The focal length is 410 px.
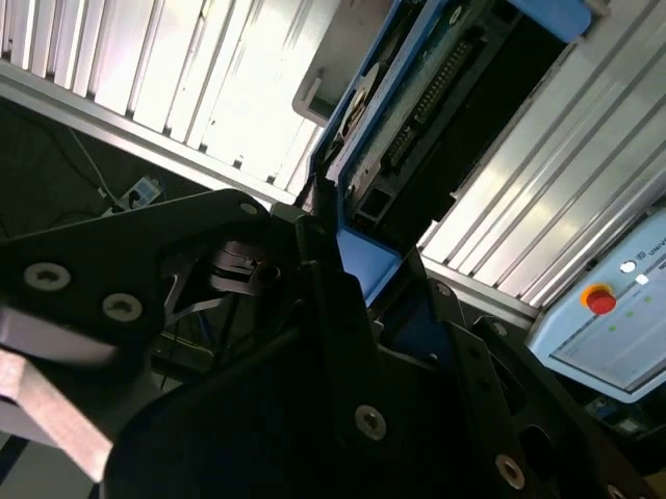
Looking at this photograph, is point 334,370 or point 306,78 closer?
point 334,370

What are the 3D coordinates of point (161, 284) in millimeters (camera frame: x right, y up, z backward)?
(-30, -7, -74)

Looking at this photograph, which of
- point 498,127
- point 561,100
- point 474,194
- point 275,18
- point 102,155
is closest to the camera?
point 498,127

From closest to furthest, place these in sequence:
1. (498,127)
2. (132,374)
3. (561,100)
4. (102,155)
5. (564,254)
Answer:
(132,374) → (498,127) → (561,100) → (564,254) → (102,155)

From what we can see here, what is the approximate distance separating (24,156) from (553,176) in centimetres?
147.7

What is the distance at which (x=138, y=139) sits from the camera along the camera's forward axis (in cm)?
43.8

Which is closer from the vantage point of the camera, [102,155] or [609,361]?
[609,361]

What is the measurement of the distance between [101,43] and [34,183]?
3.926 ft

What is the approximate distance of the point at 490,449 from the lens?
6.9cm

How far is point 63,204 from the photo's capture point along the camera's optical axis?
53.57 inches

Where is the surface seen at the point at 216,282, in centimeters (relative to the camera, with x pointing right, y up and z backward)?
(-2.9, -0.9, -10.4)

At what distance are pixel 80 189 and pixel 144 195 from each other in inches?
8.20

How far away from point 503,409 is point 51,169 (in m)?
1.559

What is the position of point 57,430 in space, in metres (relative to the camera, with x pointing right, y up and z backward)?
(-0.040, -0.027, -0.060)

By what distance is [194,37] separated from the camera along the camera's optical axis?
386 millimetres

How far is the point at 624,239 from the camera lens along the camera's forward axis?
0.474m

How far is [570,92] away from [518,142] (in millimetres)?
66

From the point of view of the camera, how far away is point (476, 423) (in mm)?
74

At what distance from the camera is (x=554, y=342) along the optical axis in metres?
0.543

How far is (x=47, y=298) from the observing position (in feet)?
0.199

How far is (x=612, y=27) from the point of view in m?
0.380

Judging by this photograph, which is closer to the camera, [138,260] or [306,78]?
[138,260]
